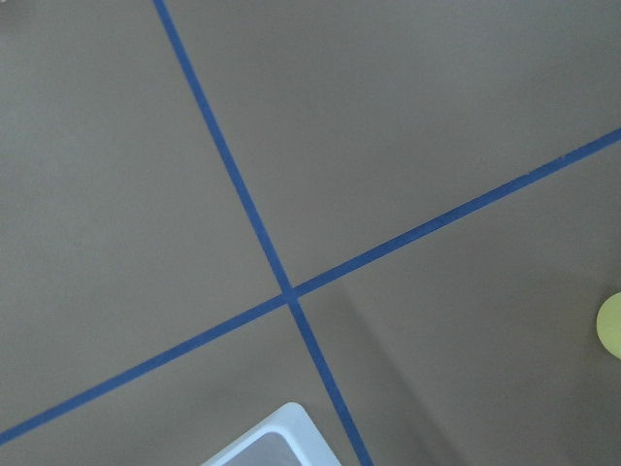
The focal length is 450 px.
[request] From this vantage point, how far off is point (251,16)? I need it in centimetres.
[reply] 43.1 cm
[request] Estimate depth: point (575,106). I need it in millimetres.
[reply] 394 mm
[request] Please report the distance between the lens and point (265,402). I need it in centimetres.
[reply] 39.5 cm
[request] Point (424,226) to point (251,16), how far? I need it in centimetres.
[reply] 25.8 cm
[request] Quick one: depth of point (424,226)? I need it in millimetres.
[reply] 397 mm
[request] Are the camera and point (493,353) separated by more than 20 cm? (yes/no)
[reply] yes
